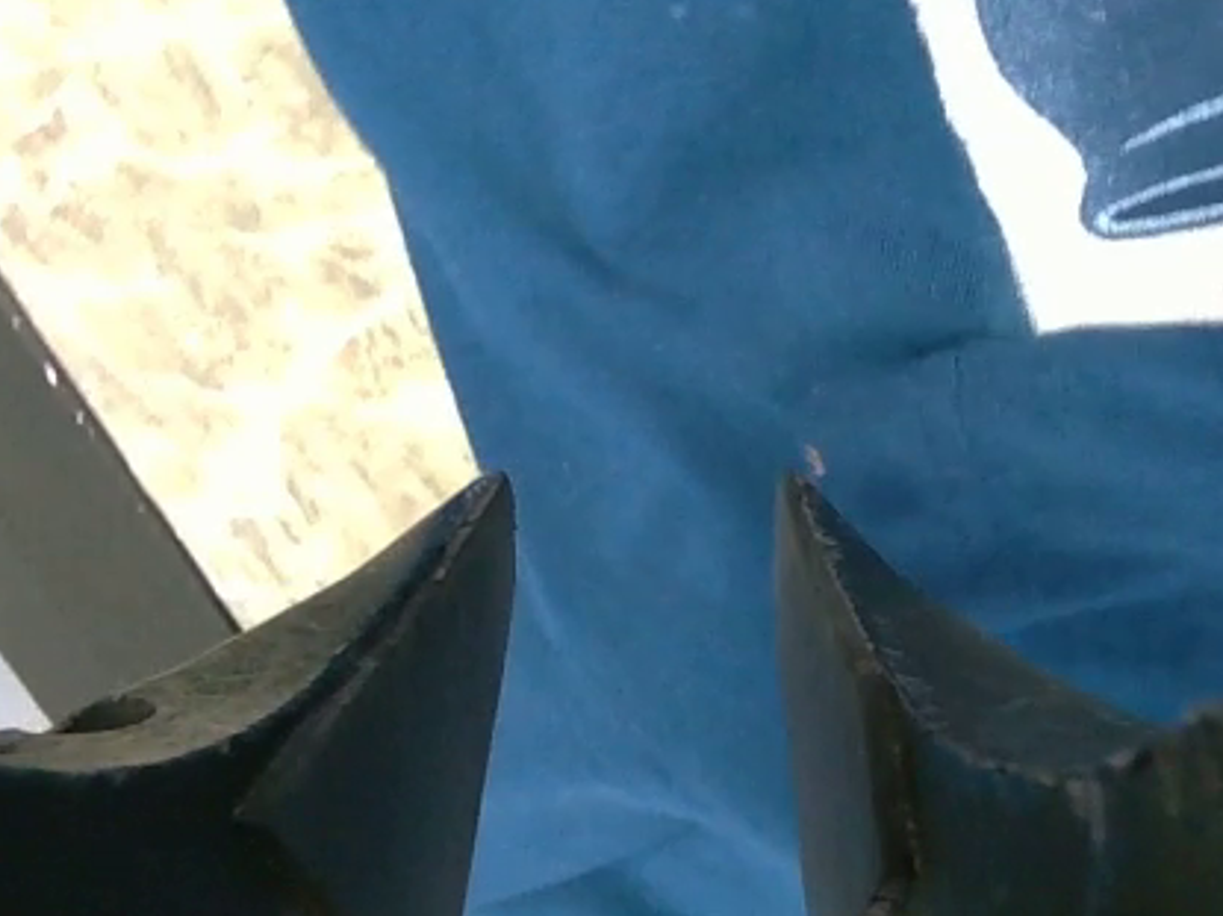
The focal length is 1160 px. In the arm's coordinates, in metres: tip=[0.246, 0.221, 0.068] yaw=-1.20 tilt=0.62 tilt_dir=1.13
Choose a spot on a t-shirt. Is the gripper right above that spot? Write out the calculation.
T-shirt: pixel (1015, 101)
Going straight down, the gripper lands at: (777, 366)
Offset right in the image ≈ 0.031 m
Offset up in the image ≈ 0.045 m
Image right, in the arm's axes = (cos(yaw), sin(yaw)) = (cos(-1.20), sin(-1.20)) = (0.362, -0.932)
Image up, in the arm's axes = (-sin(yaw), cos(yaw)) = (0.932, 0.362)
Move = offset right × image right + offset up × image up = 0.031 × (0.362, -0.932) + 0.045 × (0.932, 0.362) = (0.053, -0.013) m
Goal = tip + move = (0.246, 0.221) + (0.053, -0.013) = (0.299, 0.208) m
Length of the move = √(0.053² + (-0.013)²) = 0.055 m
Lined up (within 0.02 m)? 0.055 ≥ 0.02, so no
